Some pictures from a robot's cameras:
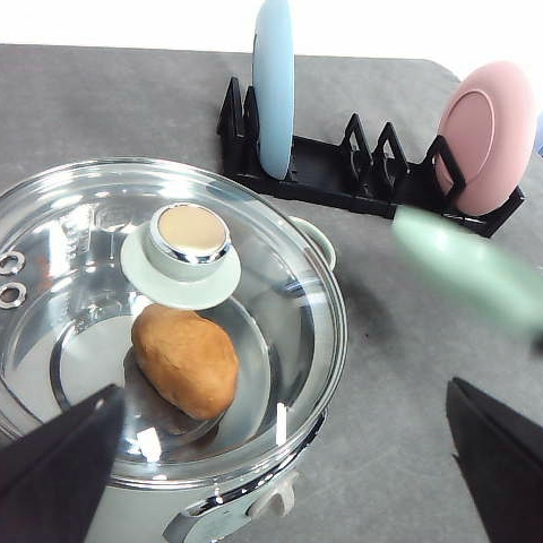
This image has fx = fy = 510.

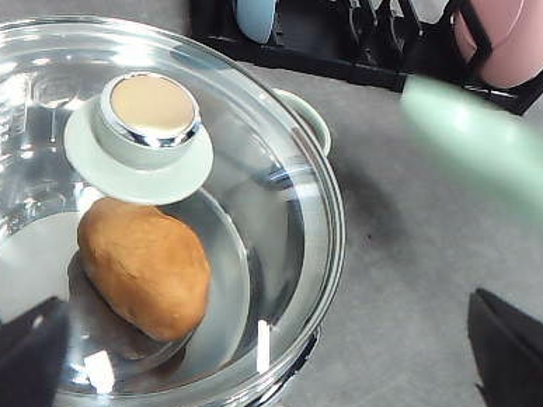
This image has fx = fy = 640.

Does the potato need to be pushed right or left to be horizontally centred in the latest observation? right
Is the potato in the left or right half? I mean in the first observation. left
